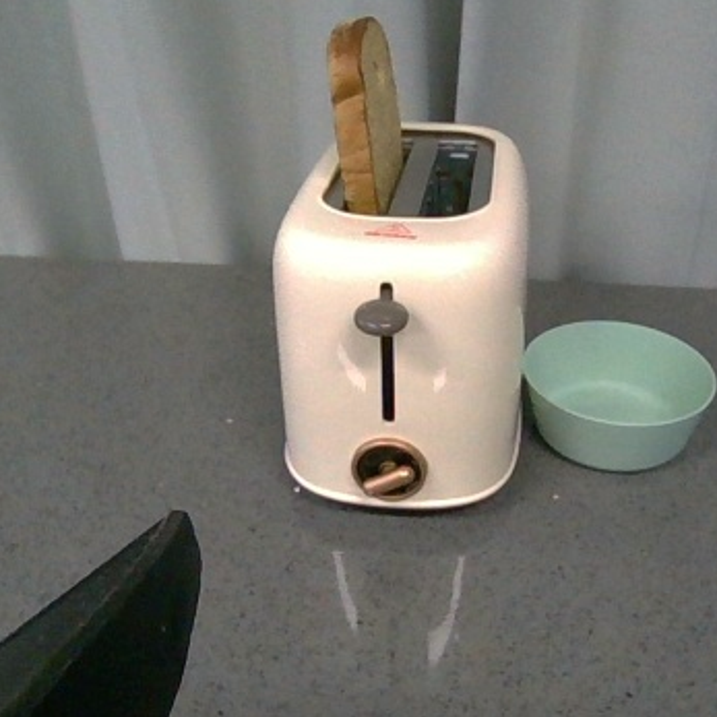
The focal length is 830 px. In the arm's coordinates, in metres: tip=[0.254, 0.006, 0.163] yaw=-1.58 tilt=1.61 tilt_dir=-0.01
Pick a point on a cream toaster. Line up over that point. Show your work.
Cream toaster: at (399, 341)
Going straight down, the gripper lands: below the image
Gap right in the image ≈ -0.027 m
Gap up in the image ≈ 0.270 m
Image right, in the arm's axes = (cos(yaw), sin(yaw)) = (cos(-1.58), sin(-1.58)) = (-0.009, -1.000)
Image up, in the arm's axes = (-sin(yaw), cos(yaw)) = (1.000, -0.009)
Move = gap right × image right + gap up × image up = -0.027 × (-0.009, -1.000) + 0.270 × (1.000, -0.009) = (0.270, 0.025) m
Target = tip + move = (0.254, 0.006) + (0.270, 0.025) = (0.524, 0.031) m
Distance to move = √(0.270² + 0.025²) = 0.271 m
Lined up to begin with (within 0.02 m)? 0.271 ≥ 0.02, so no
